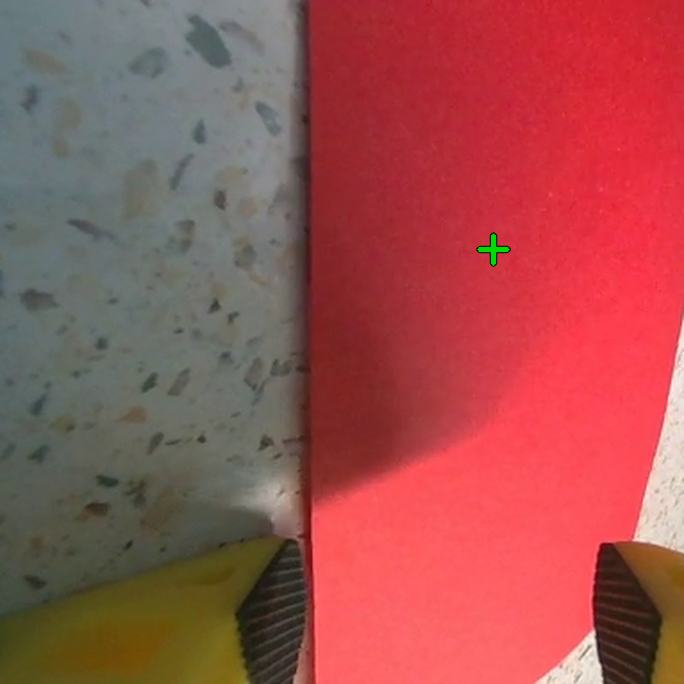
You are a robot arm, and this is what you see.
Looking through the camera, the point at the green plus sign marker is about 10 centimeters away.
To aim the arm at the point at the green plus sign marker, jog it 1 centimeter to the right and 4 centimeters up.
